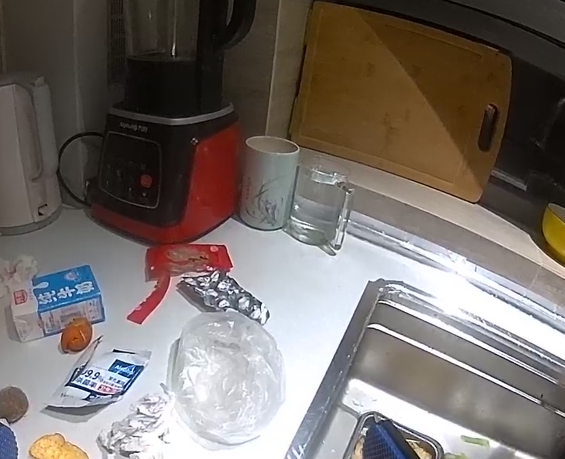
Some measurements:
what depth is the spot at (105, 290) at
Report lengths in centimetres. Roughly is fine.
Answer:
It's roughly 49 cm from the lens.
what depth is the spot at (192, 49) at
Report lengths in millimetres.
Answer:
Roughly 528 mm.
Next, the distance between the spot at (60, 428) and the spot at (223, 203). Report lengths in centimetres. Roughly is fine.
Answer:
Close to 43 cm.
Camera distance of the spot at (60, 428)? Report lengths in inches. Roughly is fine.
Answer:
Roughly 12 in from the viewpoint.
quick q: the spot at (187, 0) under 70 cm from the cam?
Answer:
Yes.
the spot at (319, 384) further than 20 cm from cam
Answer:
Yes.
